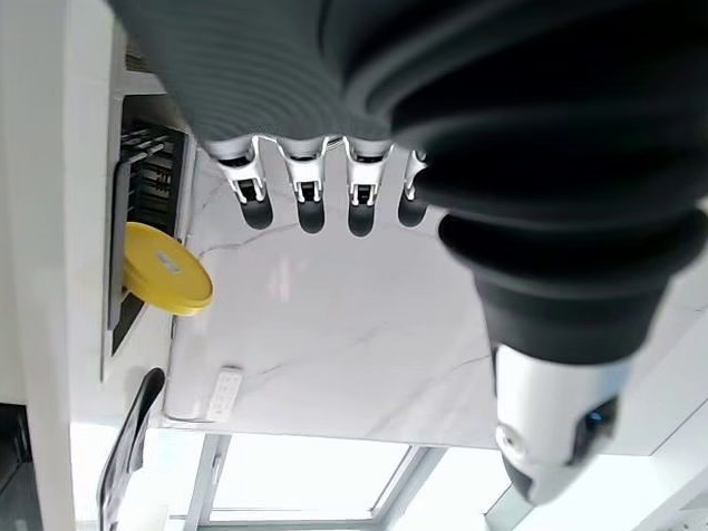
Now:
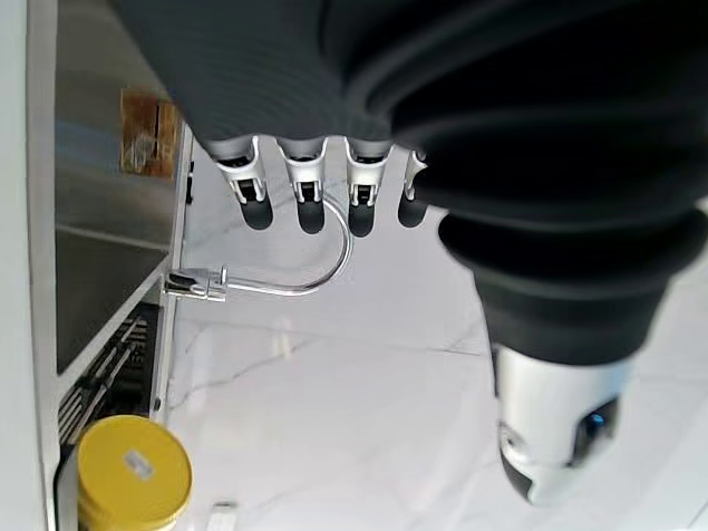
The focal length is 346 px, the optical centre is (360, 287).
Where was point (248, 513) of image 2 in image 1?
[251, 378]
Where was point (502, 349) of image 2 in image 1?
on the gripper
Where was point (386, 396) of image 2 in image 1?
[387, 280]
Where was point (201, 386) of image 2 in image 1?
[216, 243]
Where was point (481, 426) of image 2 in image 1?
[471, 324]
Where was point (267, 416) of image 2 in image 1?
[275, 284]
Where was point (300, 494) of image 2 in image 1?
[300, 367]
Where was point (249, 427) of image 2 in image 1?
[258, 293]
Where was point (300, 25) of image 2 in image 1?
on the gripper
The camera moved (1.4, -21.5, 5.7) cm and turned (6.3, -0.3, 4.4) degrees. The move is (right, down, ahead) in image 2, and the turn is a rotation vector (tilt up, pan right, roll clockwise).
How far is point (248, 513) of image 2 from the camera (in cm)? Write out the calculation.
Match in image 1: (251, 378)
Lens distortion: small
Without the rotation = (251, 378) rotated by (-6.3, 0.3, -4.4) degrees = (258, 428)
Shift in y = 428 − 513 = -85 px
Pixels from centre = 428 − 287 = 141 px
Depth = (focal length × move down − pixels from centre × move ahead) ÷ shift = (346 × (-21.5) − 141 × 5.7) ÷ (-85) = (-7439 − 803.7) ÷ (-85) = -8242.7 ÷ (-85) = 97.0 cm
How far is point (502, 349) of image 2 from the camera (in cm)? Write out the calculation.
Match in image 1: it moves with the camera, so can't triangulate
Depth by eye ≈ 8.4 cm
